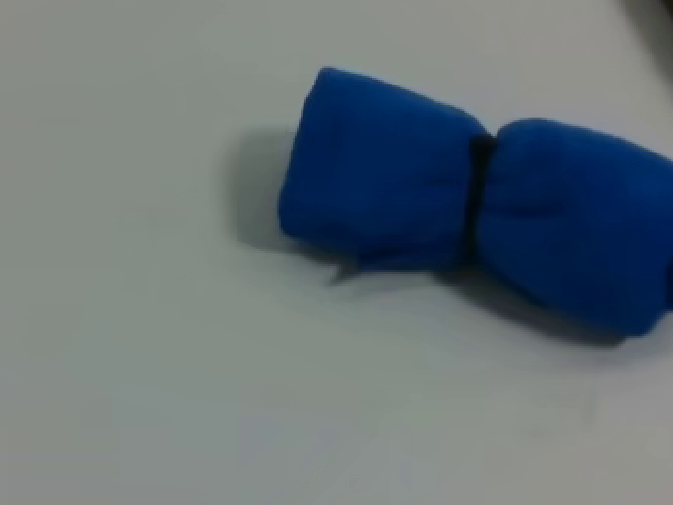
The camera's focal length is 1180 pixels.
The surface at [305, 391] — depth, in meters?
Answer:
0.420
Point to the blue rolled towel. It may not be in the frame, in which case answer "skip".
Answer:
[499, 201]
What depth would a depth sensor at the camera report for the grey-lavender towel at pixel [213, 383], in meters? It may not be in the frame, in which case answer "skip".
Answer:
skip
